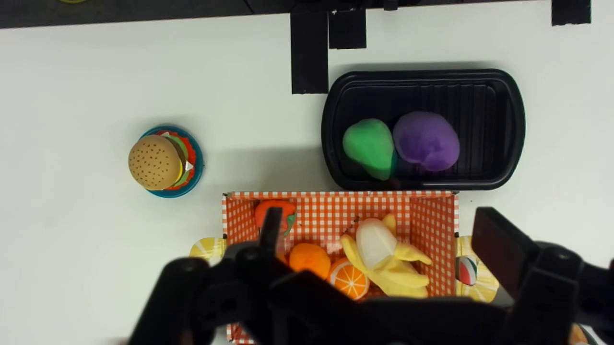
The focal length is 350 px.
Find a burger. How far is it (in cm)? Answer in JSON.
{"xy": [163, 154], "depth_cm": 43.1}
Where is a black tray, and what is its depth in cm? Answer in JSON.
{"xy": [470, 95], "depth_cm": 46.6}
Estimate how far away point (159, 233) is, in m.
0.506
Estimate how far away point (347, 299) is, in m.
0.089
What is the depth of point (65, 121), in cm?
49.7
